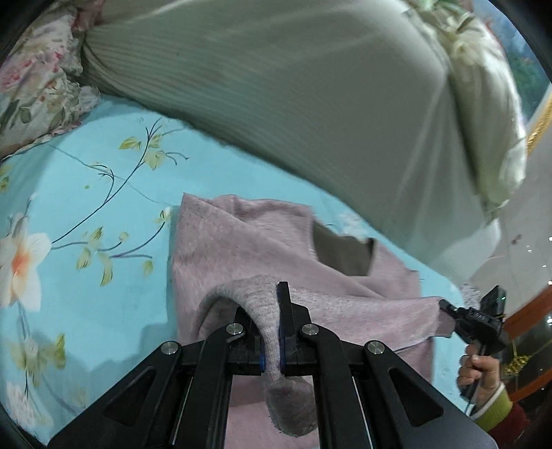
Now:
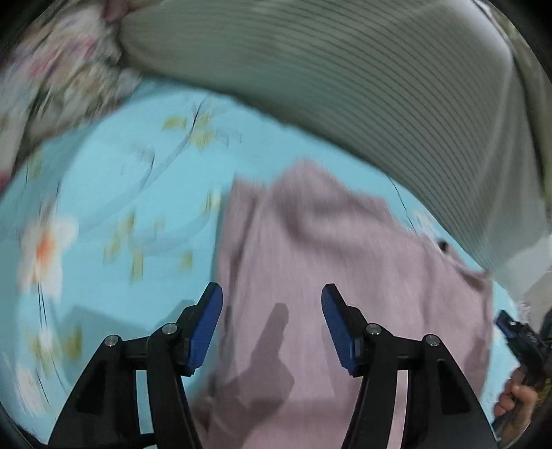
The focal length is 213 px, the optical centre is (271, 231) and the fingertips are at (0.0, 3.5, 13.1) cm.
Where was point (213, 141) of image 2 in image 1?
[164, 159]
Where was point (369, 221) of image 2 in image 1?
[299, 227]
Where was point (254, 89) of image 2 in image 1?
[198, 110]
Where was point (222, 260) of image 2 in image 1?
[177, 267]
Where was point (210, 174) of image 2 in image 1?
[162, 189]
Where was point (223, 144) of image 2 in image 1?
[172, 162]
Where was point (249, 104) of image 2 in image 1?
[194, 125]
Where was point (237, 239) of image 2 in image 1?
[189, 247]
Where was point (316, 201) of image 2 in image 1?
[253, 211]
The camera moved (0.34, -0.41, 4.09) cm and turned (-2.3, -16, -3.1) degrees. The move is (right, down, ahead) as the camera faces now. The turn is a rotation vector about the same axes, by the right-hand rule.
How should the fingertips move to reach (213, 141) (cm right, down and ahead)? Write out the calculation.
Match in image 1: (164, 159)
Lens distortion: too large to triangulate
Estimated depth ~ 21.4 cm
Right of the camera ~ -6.4 cm
Down from the camera ~ -9.9 cm
From the fingertips = (right, down, depth) - fingertips = (-6.4, -9.9, 21.4) - (0.0, 3.5, 13.1) = (-6.4, -13.4, 8.3) cm
Between the fingers? no
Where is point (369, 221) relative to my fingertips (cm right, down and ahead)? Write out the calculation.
Match in image 1: (299, 227)
Lens distortion: small
Without the rotation = (299, 227) rotated by (2.3, 16, 3.1) degrees = (364, 221)
Disparity in x = 364 - 369 = -5 px, too small to triangulate
Estimated depth ~ 19.6 cm
Right of the camera ~ 9.7 cm
Down from the camera ~ -1.0 cm
From the fingertips = (right, down, depth) - fingertips = (9.7, -1.0, 19.6) - (0.0, 3.5, 13.1) = (9.7, -4.5, 6.5) cm
Between the fingers? no
